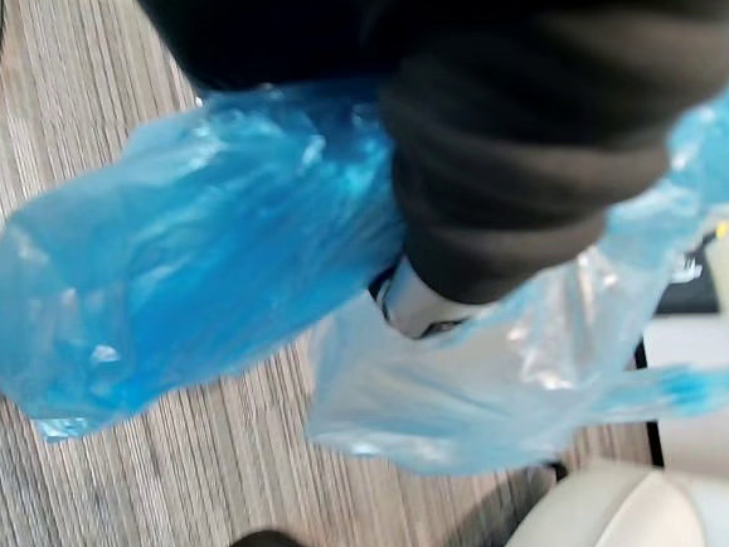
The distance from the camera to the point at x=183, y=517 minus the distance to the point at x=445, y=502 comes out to -35.5 cm.
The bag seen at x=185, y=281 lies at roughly 6.5 cm from the camera.
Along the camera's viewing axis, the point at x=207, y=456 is 56.7 cm out.
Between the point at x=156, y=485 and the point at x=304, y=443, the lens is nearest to the point at x=156, y=485.
